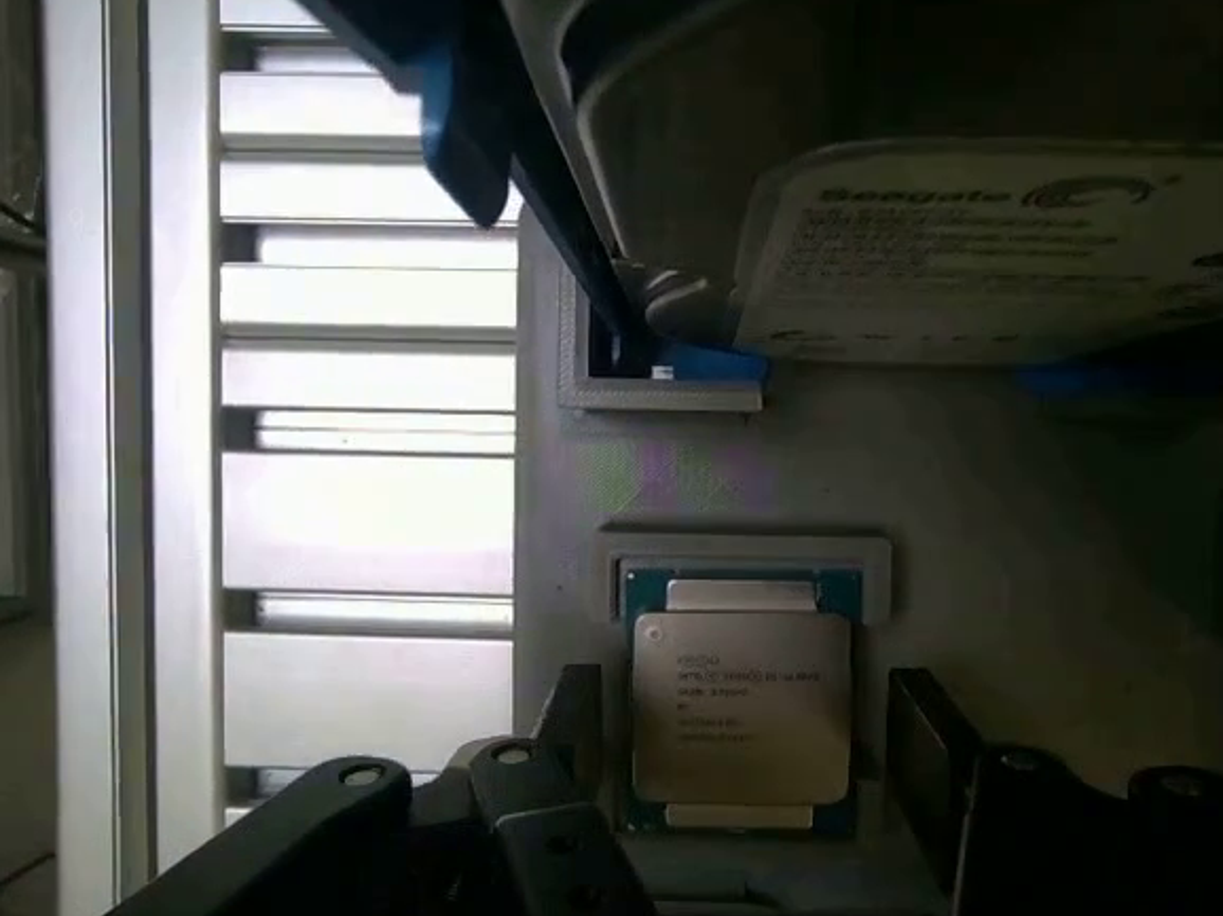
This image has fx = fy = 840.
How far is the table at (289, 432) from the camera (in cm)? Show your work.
Actual size ≈ 9.9 cm
Endpoints: (52, 435), (512, 430)
Apparent size = √((512 - 52)² + (435 - 430)²) = 460 px
Depth = focal length · actual size / apparent size = 840 · 9.9 / 460 = 18.1 cm
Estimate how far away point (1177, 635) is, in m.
0.169
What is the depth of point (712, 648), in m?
0.159
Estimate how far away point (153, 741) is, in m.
0.185
